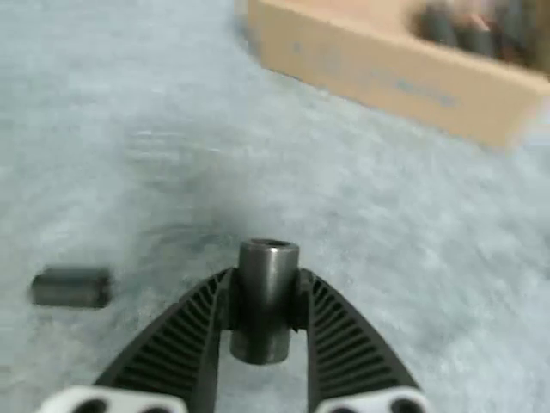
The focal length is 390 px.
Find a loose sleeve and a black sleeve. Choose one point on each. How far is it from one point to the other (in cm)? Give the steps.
Loose sleeve: pixel (71, 288), depth ≈ 18.8 cm
Black sleeve: pixel (267, 259), depth ≈ 11.0 cm
Difference in the image plane ≈ 10.1 cm
Depth difference = 18.8 - 11.0 = 7.8 cm
Total distance = √(difference in the image plane² + depth difference²) = √(10.1² + 7.8²) = 12.8 cm
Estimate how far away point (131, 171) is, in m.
0.225
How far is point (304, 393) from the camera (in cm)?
17.0
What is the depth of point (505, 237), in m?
0.190
